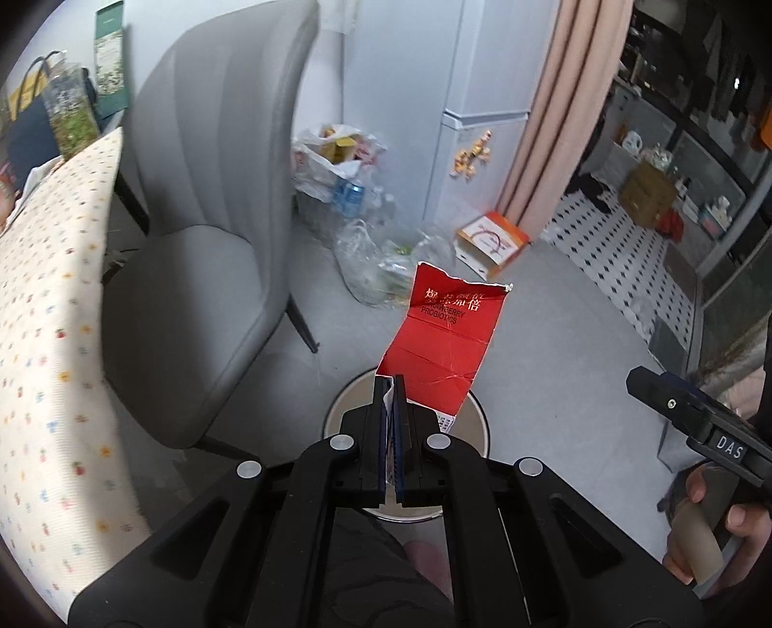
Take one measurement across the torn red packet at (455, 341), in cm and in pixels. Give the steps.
Real size ≈ 4.2 cm
Opposite edges: (404, 320), (485, 353)
Apparent size = √((485 − 404)² + (353 − 320)²) = 87 px
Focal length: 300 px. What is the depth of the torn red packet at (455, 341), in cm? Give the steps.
Depth = focal length × real size / apparent size = 300 × 4.2 / 87 = 14.5 cm
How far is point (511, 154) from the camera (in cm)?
93.9
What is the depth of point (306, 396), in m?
0.819
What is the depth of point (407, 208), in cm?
100.6
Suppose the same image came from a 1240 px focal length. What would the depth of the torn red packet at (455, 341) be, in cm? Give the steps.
Depth = focal length × real size / apparent size = 1240 × 4.2 / 87 = 59.9 cm
